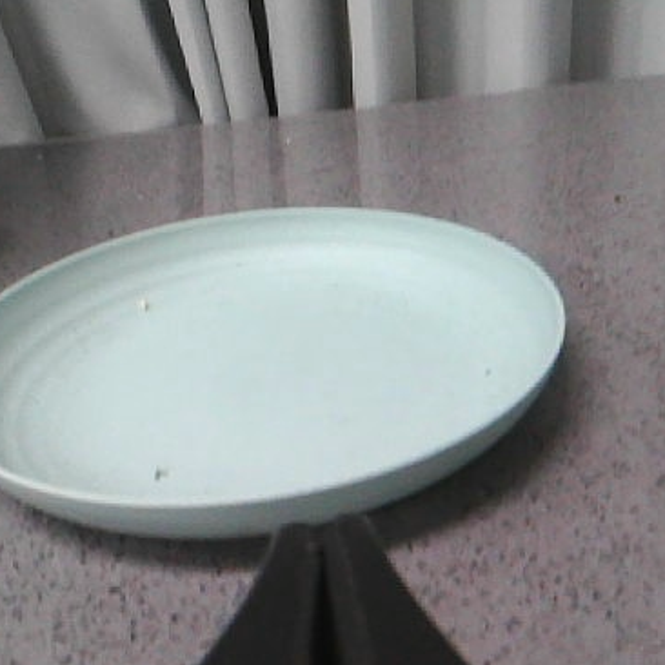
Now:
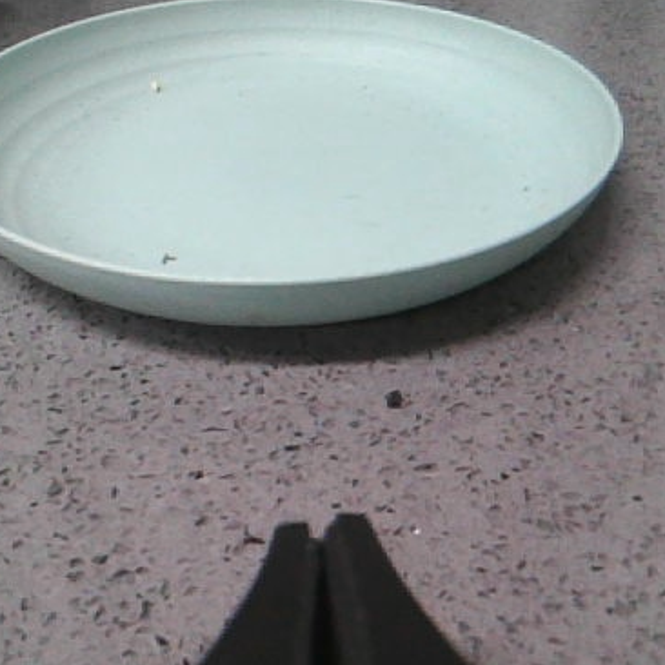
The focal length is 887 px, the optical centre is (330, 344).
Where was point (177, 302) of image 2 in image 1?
[168, 523]
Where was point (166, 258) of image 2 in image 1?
[158, 474]
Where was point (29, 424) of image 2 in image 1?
[36, 655]
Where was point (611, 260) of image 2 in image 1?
[572, 434]
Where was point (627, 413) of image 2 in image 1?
[598, 590]
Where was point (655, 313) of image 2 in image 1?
[616, 485]
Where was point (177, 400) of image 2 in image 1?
[173, 618]
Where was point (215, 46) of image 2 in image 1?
[196, 262]
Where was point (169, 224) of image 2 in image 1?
[161, 439]
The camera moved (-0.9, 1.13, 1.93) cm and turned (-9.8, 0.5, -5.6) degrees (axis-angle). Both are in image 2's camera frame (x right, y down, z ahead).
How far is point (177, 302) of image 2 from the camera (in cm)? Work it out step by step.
Same point in image 1: (168, 523)
Lens distortion: small
Without the rotation = (168, 523) rotated by (9.8, -0.5, 5.6) degrees = (154, 353)
Parallax in y = 353 - 302 = 51 px
Pixels from centre = 353 - 344 = 9 px
Depth = (focal length * move down - pixels from centre * move ahead) / parallax = (887 * 1.13 - 9 * 1.93) / 51 = (1002.31 - 17.37) / 51 = 984.94 / 51 = 19.3 cm
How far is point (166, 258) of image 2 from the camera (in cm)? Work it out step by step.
Same point in image 1: (158, 474)
Lens distortion: small
Without the rotation = (158, 474) rotated by (9.8, -0.5, 5.6) degrees = (147, 304)
Parallax in y = 304 - 258 = 46 px
Pixels from centre = 304 - 344 = -40 px
Depth = (focal length * move down - pixels from centre * move ahead) / parallax = (887 * 1.13 - (-40) * 1.93) / 46 = (1002.31 - (-77.2)) / 46 = 1079.51 / 46 = 23.5 cm
